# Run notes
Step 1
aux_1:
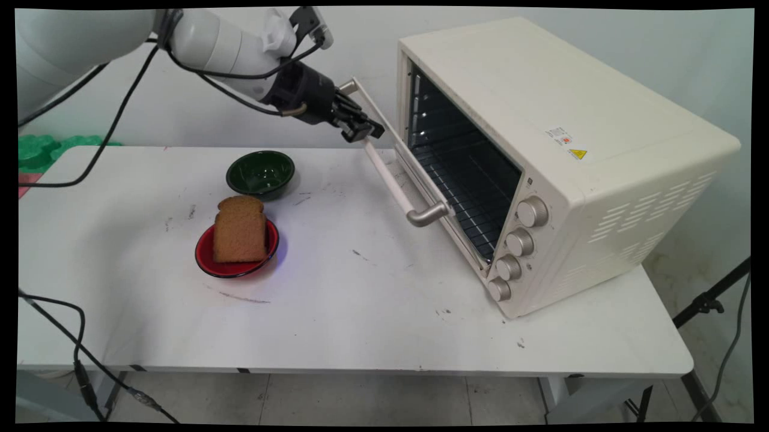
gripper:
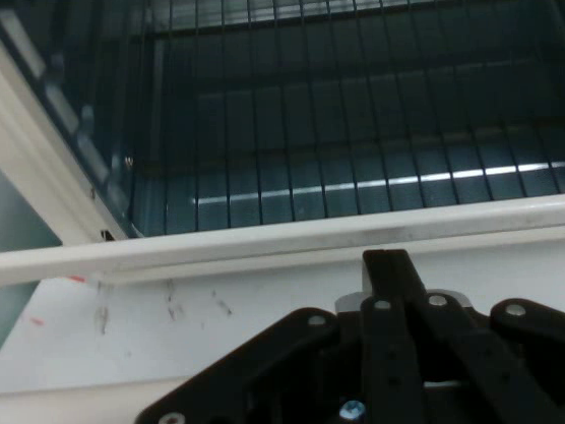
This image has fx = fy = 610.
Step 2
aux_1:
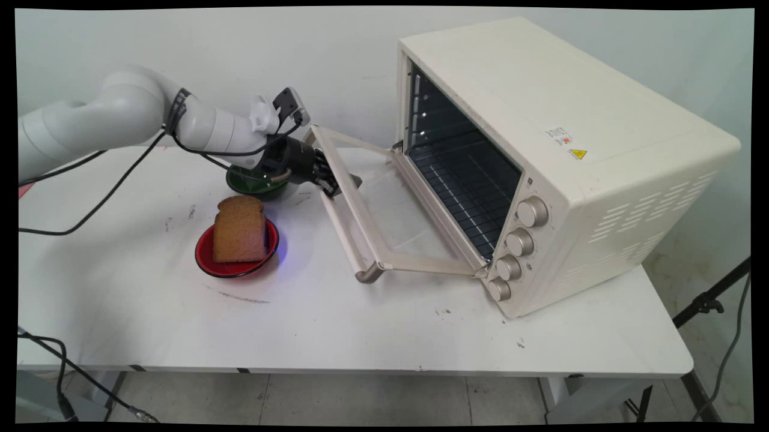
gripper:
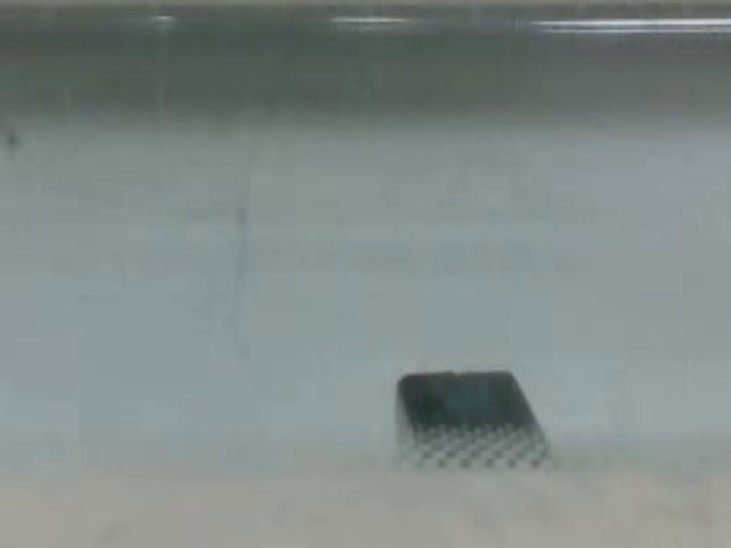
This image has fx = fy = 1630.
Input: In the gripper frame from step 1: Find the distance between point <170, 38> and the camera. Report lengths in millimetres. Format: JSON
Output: {"value_mm": 557}
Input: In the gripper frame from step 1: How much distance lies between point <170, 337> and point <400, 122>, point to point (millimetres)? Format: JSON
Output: {"value_mm": 242}
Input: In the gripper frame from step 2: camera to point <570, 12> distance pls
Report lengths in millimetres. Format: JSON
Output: {"value_mm": 369}
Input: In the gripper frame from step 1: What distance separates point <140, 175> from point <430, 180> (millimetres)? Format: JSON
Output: {"value_mm": 215}
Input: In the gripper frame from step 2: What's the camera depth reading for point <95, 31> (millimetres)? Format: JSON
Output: {"value_mm": 356}
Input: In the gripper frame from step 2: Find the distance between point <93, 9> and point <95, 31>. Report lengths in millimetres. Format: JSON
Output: {"value_mm": 5}
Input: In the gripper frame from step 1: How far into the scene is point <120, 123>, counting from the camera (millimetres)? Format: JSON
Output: {"value_mm": 437}
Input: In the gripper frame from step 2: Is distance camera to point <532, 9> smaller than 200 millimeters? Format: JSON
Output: {"value": false}
